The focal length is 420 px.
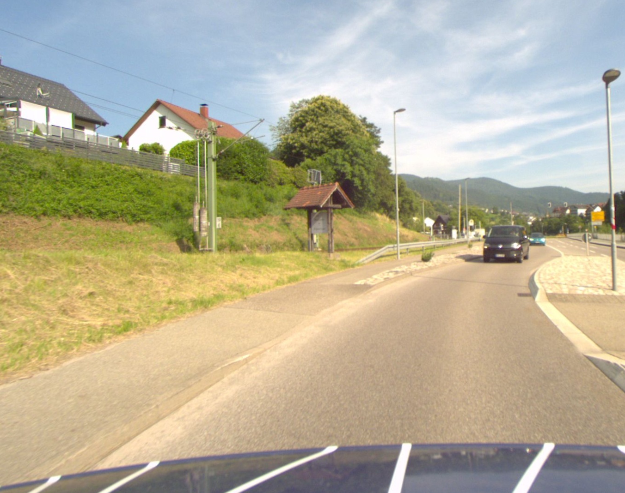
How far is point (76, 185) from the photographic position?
89.7 ft

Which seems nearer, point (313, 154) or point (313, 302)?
point (313, 302)

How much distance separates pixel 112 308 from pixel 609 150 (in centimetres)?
1048

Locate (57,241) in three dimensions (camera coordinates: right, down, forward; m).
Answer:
(-11.11, -0.27, 22.44)

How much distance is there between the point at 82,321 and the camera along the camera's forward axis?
7052 millimetres

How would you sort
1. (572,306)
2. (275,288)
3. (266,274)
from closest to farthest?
(572,306) < (275,288) < (266,274)

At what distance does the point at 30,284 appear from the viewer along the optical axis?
7.57 m

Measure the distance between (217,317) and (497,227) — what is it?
691 inches

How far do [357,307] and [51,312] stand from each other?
5.19 metres

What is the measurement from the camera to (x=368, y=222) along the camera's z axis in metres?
51.4

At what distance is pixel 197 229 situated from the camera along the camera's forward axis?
81.1ft

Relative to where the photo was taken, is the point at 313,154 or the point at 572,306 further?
the point at 313,154

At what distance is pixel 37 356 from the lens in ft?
18.6

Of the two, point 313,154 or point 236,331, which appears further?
point 313,154

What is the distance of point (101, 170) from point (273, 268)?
21.2 meters

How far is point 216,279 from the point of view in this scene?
11044mm

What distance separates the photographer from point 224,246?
29.2 metres

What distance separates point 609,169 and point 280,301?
8.24 m

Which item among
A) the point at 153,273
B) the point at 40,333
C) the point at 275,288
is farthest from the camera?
the point at 275,288

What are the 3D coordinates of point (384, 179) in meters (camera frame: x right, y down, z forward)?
(10.86, -9.59, 59.34)

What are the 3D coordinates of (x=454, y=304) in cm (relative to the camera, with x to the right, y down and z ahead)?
(324, 132, 900)

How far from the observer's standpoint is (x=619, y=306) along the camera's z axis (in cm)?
780

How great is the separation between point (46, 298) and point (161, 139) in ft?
158
